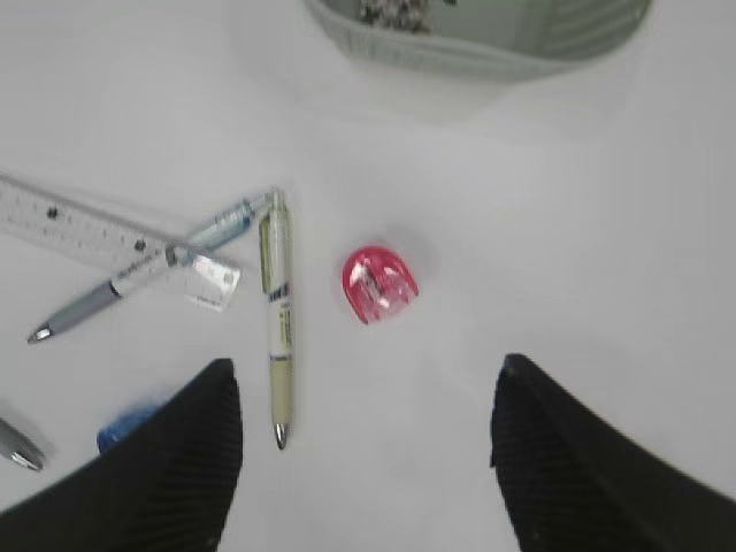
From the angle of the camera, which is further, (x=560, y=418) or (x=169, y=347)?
(x=169, y=347)

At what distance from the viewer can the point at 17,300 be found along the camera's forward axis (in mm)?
310

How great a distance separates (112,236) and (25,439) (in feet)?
0.41

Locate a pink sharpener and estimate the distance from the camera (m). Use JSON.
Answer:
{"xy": [380, 284], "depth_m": 0.305}

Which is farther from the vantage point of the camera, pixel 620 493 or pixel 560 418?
pixel 560 418

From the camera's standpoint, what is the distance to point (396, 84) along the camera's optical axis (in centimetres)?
31.2

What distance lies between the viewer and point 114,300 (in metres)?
0.31

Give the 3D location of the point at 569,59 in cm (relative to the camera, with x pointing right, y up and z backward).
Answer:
(9.1, 8.9, -26.0)

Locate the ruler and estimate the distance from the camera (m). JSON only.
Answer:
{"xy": [109, 242], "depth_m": 0.306}

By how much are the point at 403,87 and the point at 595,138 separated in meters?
0.11

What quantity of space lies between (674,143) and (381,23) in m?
0.18

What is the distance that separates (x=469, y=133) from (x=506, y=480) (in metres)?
0.23

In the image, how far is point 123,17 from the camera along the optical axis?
0.30 meters

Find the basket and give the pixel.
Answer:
(483,47)

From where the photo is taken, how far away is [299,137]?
1.022 feet

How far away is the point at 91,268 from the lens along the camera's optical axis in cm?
30.9

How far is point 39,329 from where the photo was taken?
1.009 feet

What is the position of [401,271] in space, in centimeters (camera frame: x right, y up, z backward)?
(1.7, -1.0, -30.5)

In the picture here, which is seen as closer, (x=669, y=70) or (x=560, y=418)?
(x=560, y=418)

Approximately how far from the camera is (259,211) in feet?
1.01
